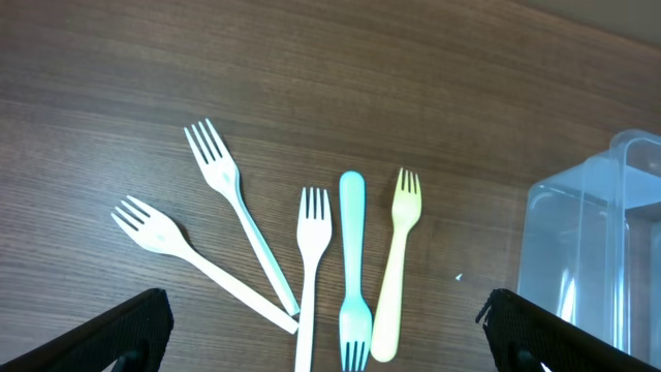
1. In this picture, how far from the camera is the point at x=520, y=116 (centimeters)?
34.4 centimeters or so.
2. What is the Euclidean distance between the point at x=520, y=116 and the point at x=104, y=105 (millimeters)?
About 393 millimeters.
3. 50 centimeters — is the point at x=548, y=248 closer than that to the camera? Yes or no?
yes
